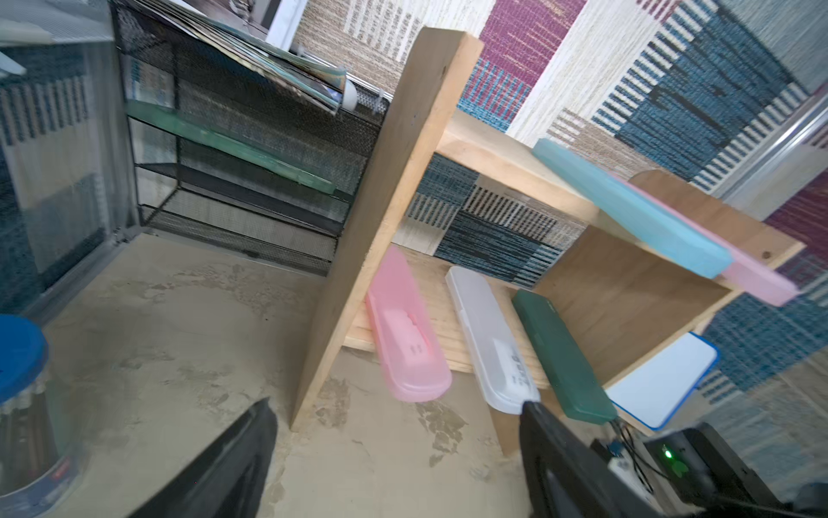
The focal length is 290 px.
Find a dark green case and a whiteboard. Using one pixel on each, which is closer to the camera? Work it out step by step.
Dark green case: pixel (584, 402), depth ≈ 36.1 cm
Whiteboard: pixel (651, 393), depth ≈ 61.5 cm
Compare the depths: 36.1 < 61.5
Closer to the camera: dark green case
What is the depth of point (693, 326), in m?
0.34
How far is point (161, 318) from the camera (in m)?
0.46
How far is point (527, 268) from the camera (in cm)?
78.6
